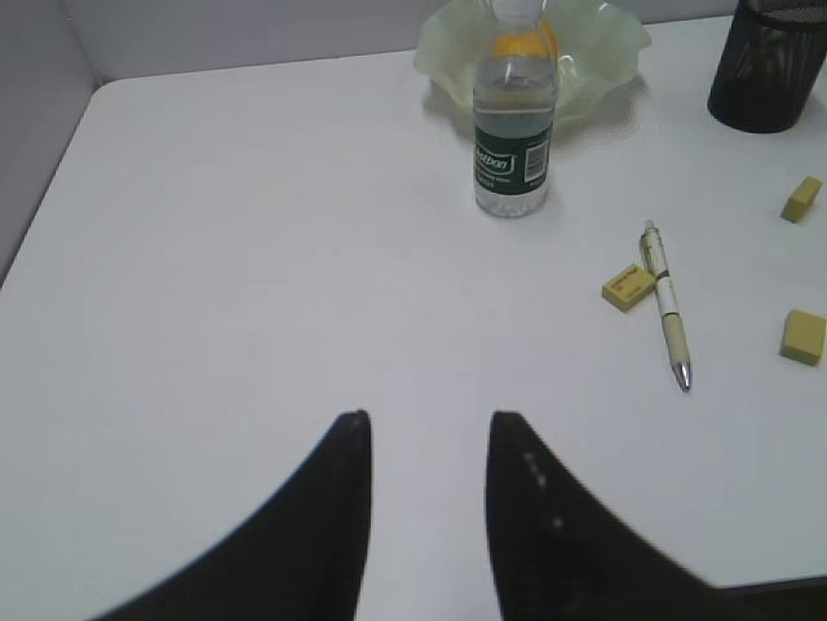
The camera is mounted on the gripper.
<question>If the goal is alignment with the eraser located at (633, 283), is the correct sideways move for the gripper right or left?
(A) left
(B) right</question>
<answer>B</answer>
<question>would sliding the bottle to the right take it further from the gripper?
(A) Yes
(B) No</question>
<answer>A</answer>
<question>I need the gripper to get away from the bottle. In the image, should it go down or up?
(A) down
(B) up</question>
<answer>A</answer>
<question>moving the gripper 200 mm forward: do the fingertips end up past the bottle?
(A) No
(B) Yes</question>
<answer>A</answer>
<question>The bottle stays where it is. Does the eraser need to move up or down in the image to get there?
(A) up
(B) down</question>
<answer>A</answer>
